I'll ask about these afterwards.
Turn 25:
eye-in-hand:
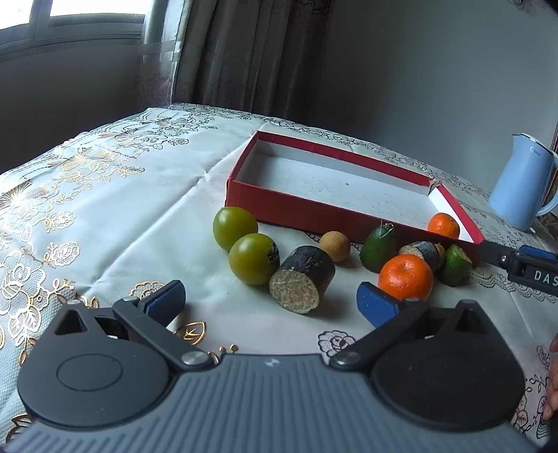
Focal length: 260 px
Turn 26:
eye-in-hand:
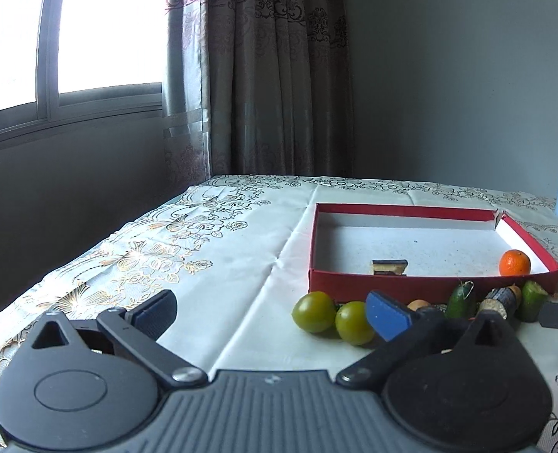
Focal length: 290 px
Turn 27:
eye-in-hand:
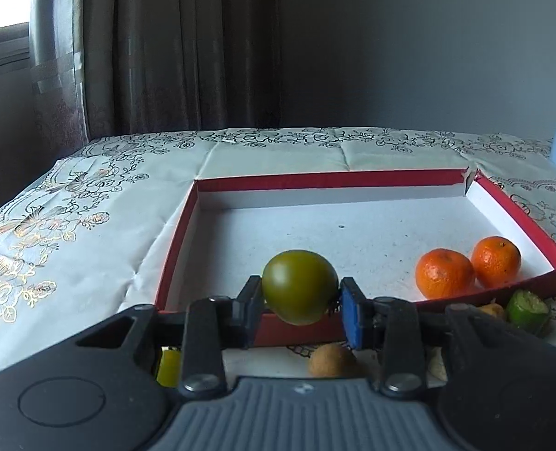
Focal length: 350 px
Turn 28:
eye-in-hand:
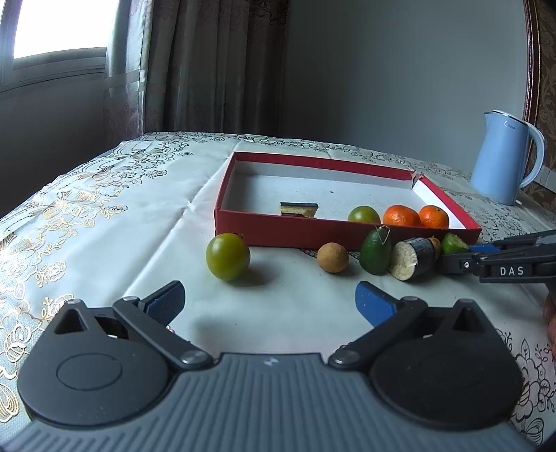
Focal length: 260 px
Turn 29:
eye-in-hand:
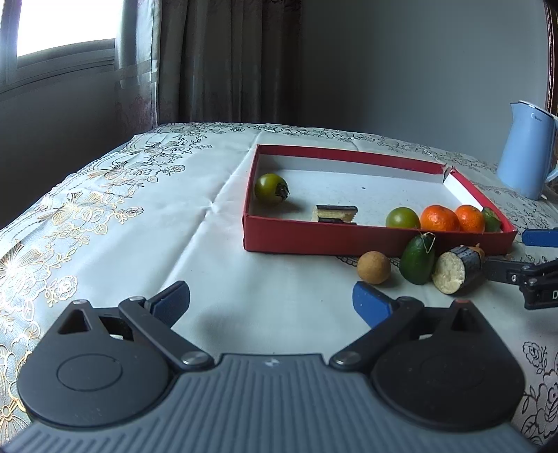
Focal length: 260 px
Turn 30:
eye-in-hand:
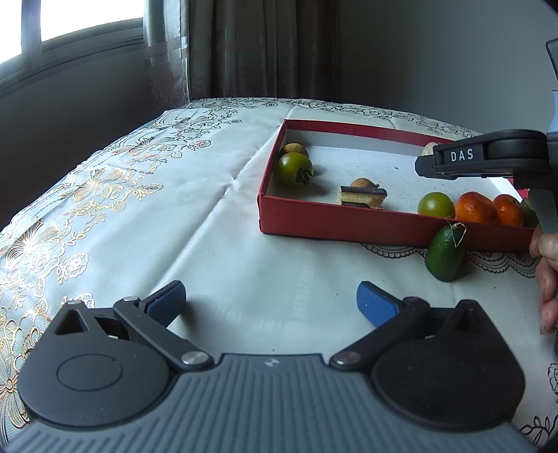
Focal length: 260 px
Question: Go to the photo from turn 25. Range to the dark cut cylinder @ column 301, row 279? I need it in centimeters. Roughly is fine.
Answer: The camera is 15cm from the dark cut cylinder @ column 301, row 279.

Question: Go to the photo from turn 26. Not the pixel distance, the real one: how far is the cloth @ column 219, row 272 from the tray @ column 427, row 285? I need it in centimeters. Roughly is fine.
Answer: ~22cm

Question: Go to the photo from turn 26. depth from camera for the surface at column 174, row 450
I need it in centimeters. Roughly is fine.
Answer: 4cm from the camera.

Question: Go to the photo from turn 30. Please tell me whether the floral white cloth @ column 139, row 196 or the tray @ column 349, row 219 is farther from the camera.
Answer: The farther one is the floral white cloth.

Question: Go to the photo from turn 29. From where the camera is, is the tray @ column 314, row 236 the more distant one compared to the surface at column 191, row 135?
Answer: No.

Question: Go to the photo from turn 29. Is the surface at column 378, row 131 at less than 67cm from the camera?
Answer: No.

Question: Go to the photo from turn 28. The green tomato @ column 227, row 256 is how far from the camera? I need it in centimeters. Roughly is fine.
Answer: Close to 18cm.

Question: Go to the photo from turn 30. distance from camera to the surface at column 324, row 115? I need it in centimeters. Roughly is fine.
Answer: Looks like 45cm.

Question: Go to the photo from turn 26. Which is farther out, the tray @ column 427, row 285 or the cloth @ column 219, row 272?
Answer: The cloth, I'd say.

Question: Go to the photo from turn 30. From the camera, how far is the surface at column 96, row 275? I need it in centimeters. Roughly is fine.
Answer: I'd say 16cm.

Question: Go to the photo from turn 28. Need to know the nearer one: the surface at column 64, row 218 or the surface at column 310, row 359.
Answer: Should be the surface at column 310, row 359.

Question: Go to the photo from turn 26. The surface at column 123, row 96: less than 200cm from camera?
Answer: Yes.

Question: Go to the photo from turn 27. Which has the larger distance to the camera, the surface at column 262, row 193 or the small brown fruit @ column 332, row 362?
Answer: The surface at column 262, row 193 is the farther one.

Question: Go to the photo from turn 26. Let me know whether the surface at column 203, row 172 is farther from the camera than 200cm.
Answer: No.

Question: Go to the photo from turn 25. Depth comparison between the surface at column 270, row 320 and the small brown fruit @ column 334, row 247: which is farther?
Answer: The small brown fruit @ column 334, row 247.

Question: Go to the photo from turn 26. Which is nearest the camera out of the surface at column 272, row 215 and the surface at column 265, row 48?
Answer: The surface at column 272, row 215, by the look of it.

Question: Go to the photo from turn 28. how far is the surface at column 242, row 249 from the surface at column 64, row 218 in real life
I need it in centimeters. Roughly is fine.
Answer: My estimate is 23cm.

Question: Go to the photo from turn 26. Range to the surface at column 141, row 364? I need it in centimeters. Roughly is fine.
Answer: Maybe 7cm.

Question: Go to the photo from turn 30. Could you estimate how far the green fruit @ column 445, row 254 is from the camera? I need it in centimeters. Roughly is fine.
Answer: Somewhere near 15cm.

